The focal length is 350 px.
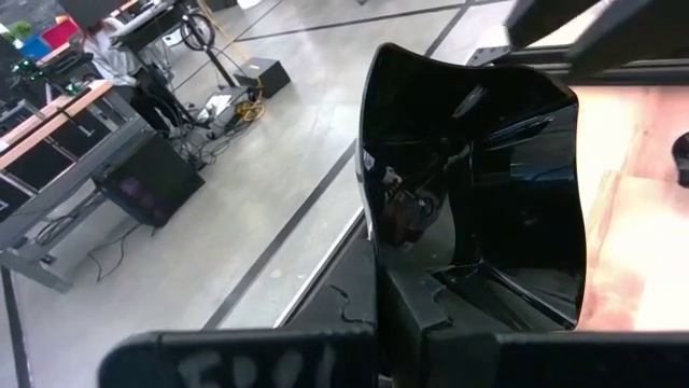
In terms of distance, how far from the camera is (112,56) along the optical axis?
2634 mm

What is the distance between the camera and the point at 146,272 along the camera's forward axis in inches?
83.96

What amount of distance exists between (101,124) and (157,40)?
84.2cm

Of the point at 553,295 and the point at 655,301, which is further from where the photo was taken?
the point at 655,301

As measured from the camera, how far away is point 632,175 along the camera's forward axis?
35.7 centimetres

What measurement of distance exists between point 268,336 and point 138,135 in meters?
2.720

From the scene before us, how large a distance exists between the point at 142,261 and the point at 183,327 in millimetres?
781

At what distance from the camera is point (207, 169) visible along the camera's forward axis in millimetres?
2704

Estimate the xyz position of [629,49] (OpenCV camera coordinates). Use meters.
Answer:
(0.082, -0.043, 0.101)

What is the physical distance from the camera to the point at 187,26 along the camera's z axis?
8.808 ft

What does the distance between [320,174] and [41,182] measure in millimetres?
1737

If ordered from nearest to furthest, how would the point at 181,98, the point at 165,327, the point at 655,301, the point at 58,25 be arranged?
the point at 655,301 → the point at 165,327 → the point at 58,25 → the point at 181,98

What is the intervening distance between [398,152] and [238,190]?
233.9cm

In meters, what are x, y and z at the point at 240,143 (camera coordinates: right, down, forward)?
(-0.849, -0.422, 2.767)

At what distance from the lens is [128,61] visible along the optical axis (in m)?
2.687

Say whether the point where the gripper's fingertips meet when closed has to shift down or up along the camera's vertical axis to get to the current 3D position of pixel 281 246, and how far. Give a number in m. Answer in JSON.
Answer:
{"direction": "down", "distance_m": 0.232}

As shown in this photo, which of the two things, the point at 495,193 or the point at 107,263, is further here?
the point at 107,263

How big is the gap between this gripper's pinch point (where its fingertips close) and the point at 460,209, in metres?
0.044

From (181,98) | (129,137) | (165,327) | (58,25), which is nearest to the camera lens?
(165,327)

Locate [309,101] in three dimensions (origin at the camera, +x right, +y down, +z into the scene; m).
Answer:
(-0.300, -0.751, 2.754)

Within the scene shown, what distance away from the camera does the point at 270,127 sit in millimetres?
2743

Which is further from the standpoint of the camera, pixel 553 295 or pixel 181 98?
pixel 181 98

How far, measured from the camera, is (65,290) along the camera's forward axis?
239.1 cm

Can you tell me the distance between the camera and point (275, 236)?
185.9cm

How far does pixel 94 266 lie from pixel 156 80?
1504 millimetres

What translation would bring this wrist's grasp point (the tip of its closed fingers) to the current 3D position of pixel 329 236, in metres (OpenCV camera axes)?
(-0.094, 0.170, 1.569)

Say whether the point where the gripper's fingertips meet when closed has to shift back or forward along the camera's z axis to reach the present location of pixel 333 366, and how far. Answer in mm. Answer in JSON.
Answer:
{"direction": "back", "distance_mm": 73}
